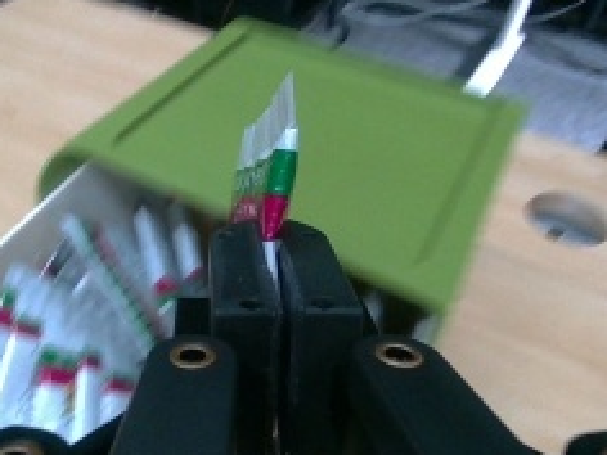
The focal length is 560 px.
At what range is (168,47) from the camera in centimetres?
51.6

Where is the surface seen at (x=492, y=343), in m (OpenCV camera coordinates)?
(0.098, 0.062, 0.316)

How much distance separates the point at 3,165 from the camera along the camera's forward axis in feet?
1.22

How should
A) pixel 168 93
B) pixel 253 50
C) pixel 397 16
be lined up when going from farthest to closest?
1. pixel 397 16
2. pixel 253 50
3. pixel 168 93

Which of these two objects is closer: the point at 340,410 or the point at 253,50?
the point at 340,410

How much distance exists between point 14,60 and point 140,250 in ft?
1.17

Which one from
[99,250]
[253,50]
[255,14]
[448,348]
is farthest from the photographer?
[255,14]

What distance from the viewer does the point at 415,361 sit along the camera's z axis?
7.5 centimetres

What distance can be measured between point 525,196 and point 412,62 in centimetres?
146.3

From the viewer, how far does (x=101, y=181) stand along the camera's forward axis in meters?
0.21

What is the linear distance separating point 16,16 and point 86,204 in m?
0.44

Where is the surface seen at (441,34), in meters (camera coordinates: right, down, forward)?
(0.435, -0.626, 1.932)

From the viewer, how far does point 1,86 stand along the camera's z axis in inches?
17.45

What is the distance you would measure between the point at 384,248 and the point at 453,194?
0.04 metres

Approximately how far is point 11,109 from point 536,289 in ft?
1.30

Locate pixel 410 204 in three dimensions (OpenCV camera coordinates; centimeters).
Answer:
(3.4, -0.8, 19.5)

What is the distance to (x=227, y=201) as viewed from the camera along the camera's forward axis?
0.18m

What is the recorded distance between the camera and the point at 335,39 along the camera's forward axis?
1.83 m

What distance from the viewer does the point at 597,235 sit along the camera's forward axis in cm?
40.0

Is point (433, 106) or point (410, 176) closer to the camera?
point (410, 176)

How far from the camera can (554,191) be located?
0.41 meters

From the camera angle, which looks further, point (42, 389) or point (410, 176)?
point (410, 176)

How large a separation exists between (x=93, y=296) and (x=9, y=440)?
0.16 meters
